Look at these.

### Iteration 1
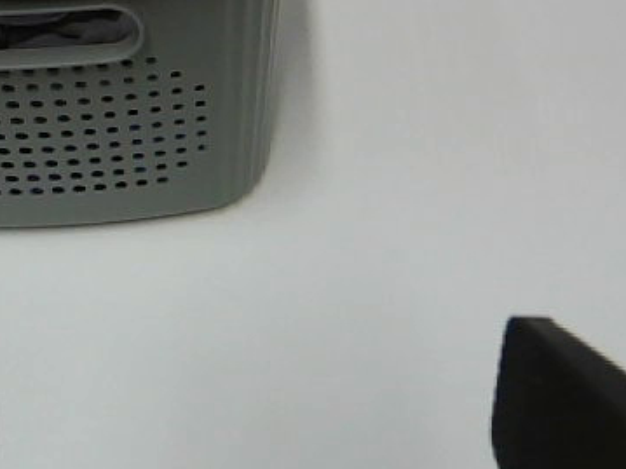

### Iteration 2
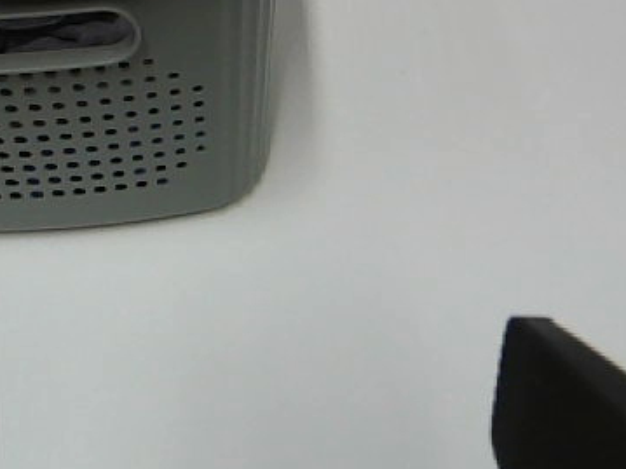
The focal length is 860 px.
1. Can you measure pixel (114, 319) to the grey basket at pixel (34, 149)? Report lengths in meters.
0.092
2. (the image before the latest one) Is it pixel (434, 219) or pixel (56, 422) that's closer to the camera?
pixel (56, 422)
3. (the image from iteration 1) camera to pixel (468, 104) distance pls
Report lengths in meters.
0.523
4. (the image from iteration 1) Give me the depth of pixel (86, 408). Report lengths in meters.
0.387
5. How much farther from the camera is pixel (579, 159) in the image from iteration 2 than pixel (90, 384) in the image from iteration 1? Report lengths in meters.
0.103
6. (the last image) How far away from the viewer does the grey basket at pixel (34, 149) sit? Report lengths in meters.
0.385
